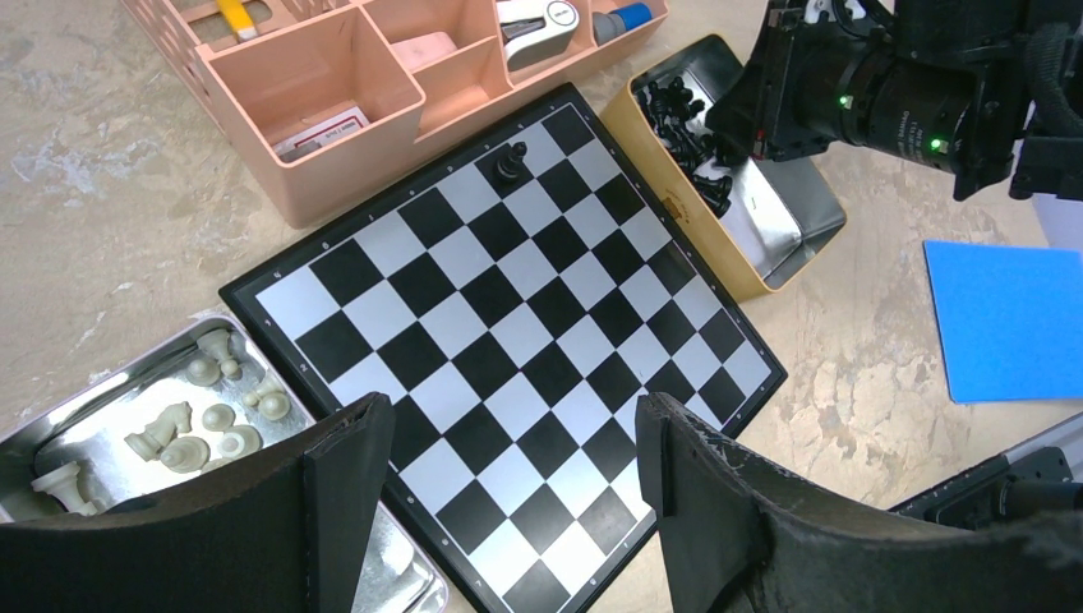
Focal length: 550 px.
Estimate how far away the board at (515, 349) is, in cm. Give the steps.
True size ≈ 27.8 cm
Opposite edges: (394, 187), (651, 530)
Size in the image = sqrt((651 - 394)^2 + (530 - 187)^2) = 429 px
Depth = focal length * true size / size in the image = 550 * 27.8 / 429 = 35.6 cm
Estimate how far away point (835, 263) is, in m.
0.496
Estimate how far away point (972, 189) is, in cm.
28.7
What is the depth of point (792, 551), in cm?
6.3
